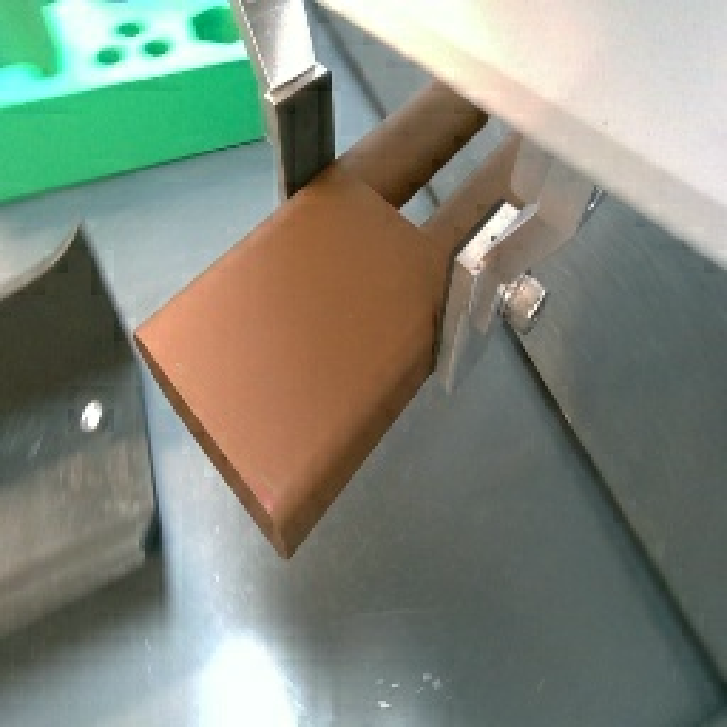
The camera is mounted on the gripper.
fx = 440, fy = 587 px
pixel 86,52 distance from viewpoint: 11.9 inches
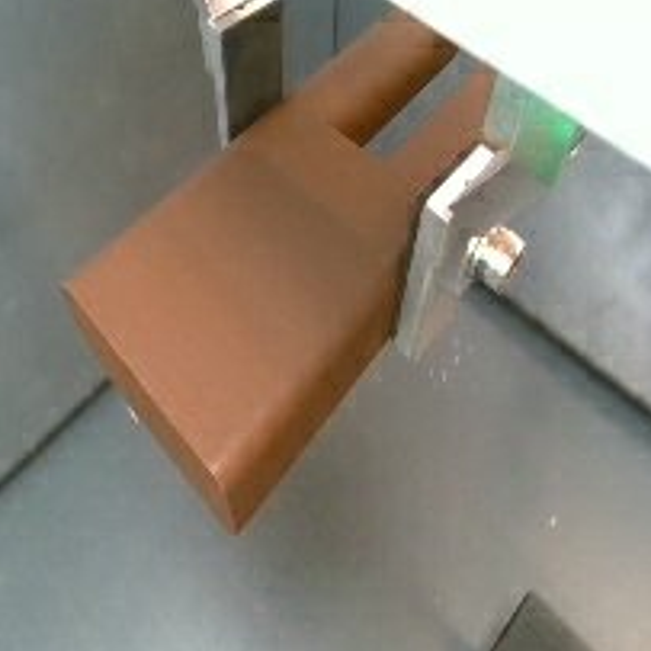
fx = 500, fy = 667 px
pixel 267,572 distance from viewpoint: 9.1 inches
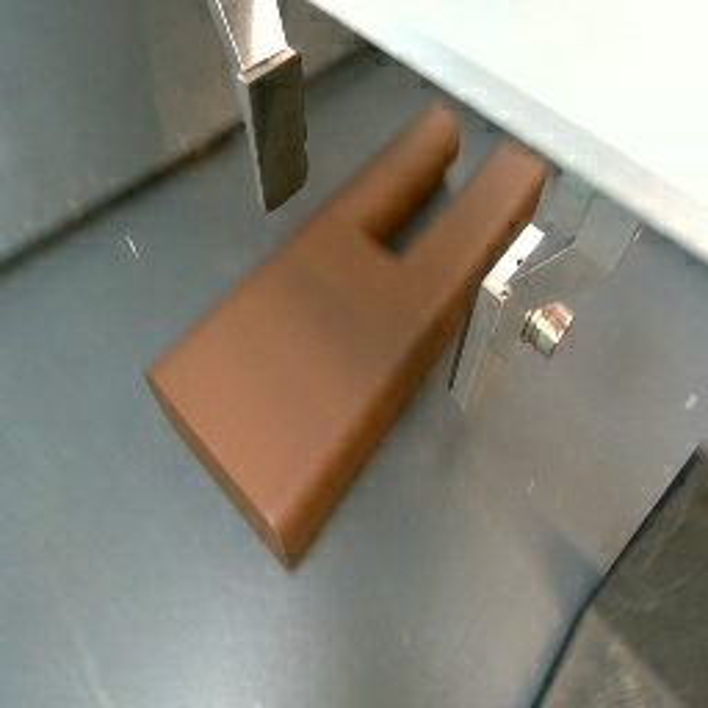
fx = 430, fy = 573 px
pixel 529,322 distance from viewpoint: 4.3 inches
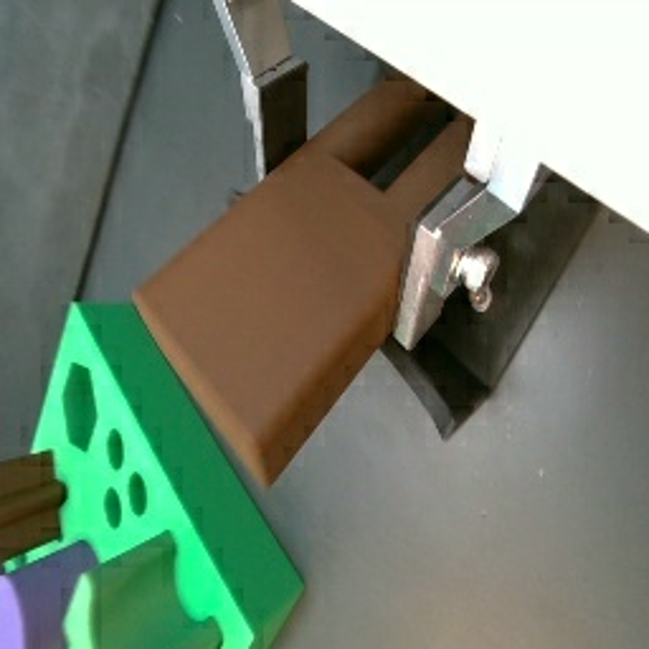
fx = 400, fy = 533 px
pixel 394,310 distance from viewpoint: 5.4 inches
